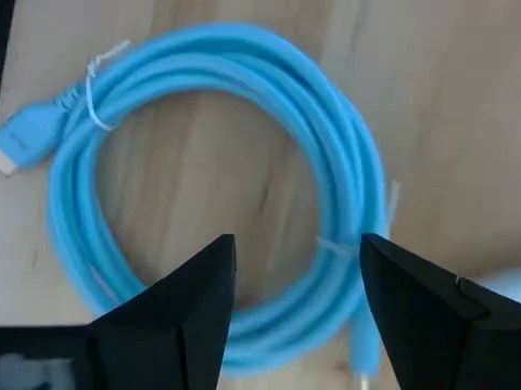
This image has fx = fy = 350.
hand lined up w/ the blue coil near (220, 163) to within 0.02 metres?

no

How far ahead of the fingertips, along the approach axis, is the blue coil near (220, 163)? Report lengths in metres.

roughly 0.046 metres

